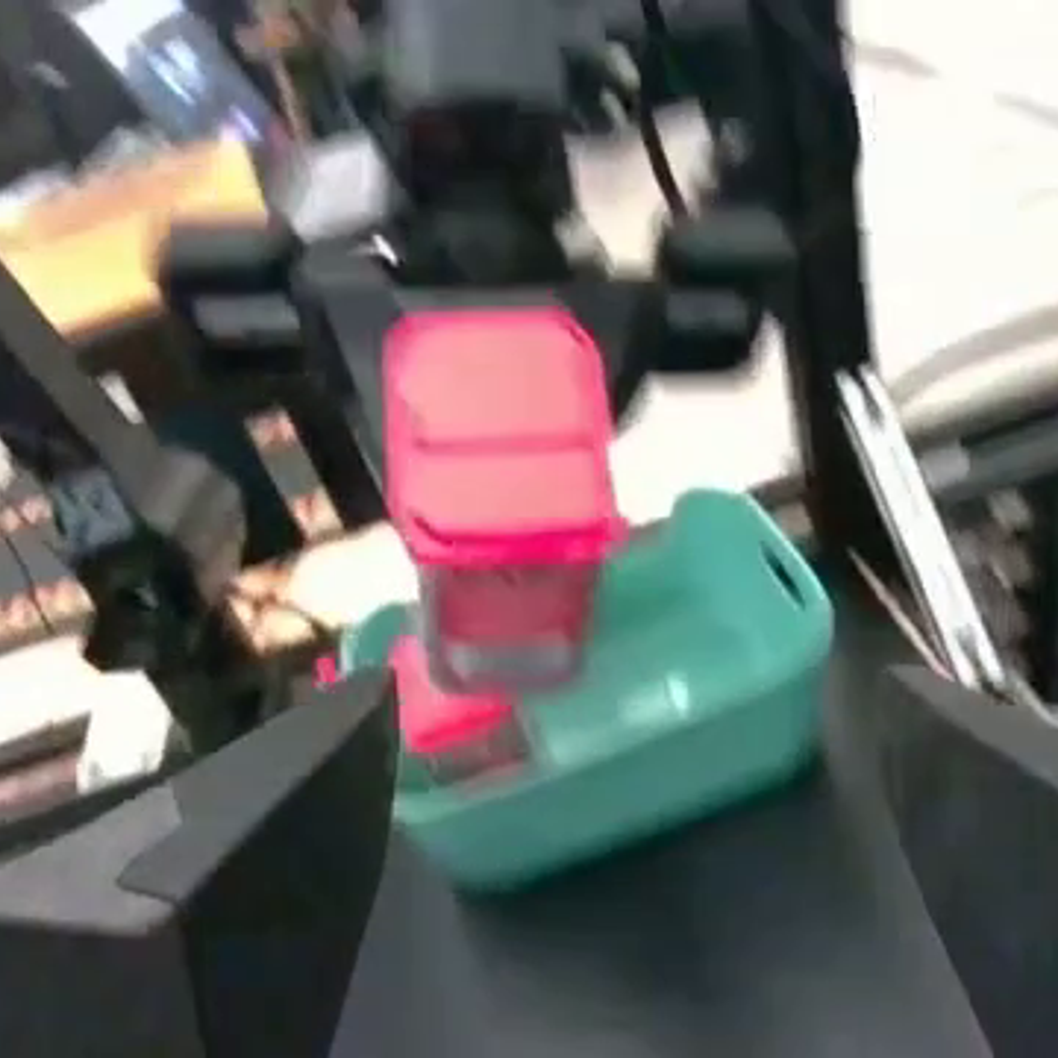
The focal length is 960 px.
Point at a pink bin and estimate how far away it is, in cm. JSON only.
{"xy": [498, 409], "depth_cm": 21.3}
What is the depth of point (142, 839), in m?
0.065
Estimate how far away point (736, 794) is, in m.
0.417
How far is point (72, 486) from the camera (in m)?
0.430
